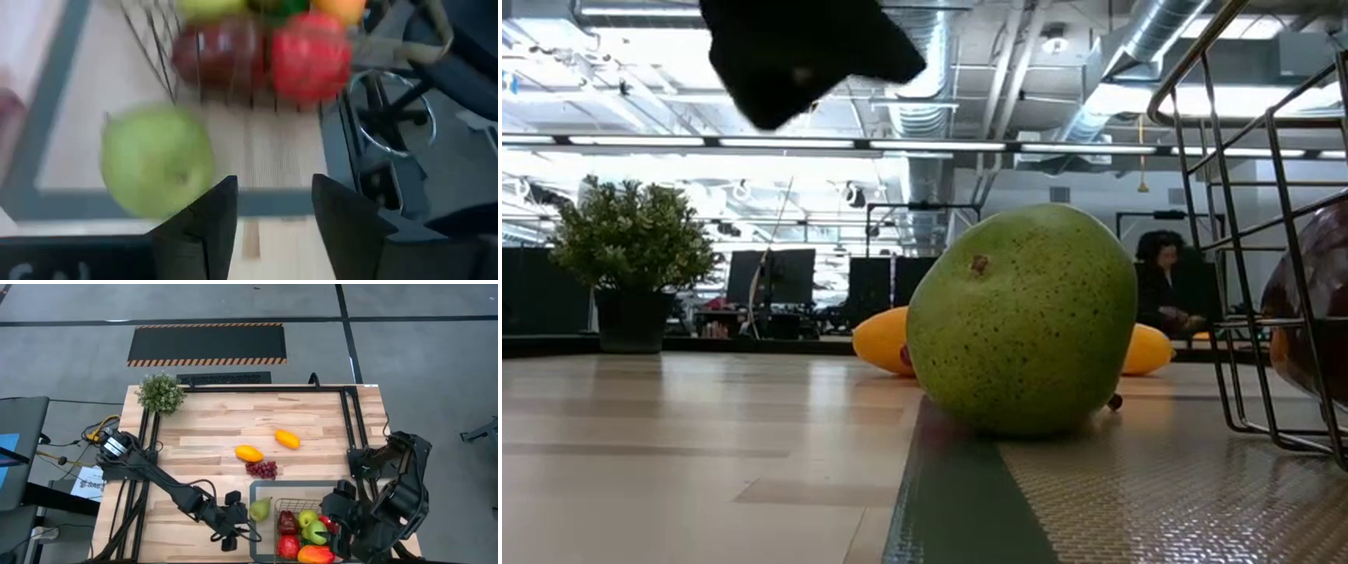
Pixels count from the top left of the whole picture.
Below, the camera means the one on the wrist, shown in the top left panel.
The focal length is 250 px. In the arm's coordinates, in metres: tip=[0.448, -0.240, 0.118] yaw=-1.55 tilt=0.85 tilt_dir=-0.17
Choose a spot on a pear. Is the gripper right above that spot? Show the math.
Pear: pixel (155, 161)
Where the gripper would land: (235, 228)
Error right in the picture ~ -0.059 m
Error up in the picture ~ 0.028 m
Picture right, in the arm's axes = (cos(yaw), sin(yaw)) = (cos(-1.55), sin(-1.55)) = (0.021, -1.000)
Picture up, in the arm's axes = (-sin(yaw), cos(yaw)) = (1.000, 0.021)
Move = error right * picture right + error up * picture up = -0.059 * (0.021, -1.000) + 0.028 * (1.000, 0.021) = (0.027, 0.060) m
New position = tip + move = (0.448, -0.240) + (0.027, 0.060) = (0.475, -0.180) m
Distance to move = sqrt(0.027**2 + 0.060**2) = 0.066 m
Lined up (within 0.02 m)? 0.066 >= 0.02, so no
